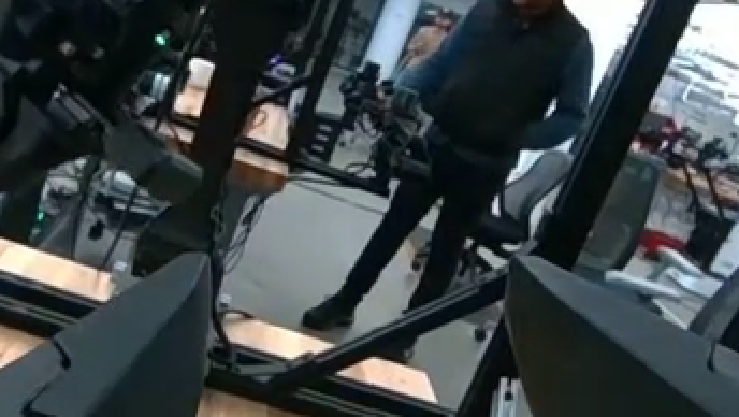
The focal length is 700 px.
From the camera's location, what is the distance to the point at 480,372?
79.5cm

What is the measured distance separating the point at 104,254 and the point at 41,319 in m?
2.003

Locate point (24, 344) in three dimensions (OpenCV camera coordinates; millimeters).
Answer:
(-348, 138, 679)

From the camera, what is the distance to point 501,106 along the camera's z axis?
2738 millimetres

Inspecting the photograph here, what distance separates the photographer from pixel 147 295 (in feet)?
0.283

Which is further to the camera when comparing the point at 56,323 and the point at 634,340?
the point at 56,323

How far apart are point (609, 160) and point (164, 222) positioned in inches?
17.64

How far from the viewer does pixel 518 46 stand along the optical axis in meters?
2.671

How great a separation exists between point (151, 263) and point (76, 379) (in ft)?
2.166

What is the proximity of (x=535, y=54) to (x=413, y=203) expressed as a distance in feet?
2.397

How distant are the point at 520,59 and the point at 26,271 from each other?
2.224 m

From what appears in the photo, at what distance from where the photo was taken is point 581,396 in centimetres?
8.7

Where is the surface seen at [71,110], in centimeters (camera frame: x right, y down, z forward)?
(-17.4, -5.7, 38.9)

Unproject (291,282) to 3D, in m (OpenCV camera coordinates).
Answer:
(-0.358, 0.328, 3.119)

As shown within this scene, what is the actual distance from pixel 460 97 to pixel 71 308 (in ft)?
7.220

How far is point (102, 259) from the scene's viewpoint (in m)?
2.580

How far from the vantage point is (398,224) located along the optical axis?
282.0cm

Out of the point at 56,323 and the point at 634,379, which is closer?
the point at 634,379

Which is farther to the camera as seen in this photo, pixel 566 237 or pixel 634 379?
pixel 566 237

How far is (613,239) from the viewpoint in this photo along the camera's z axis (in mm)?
3485

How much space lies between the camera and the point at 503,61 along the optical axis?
8.838 feet
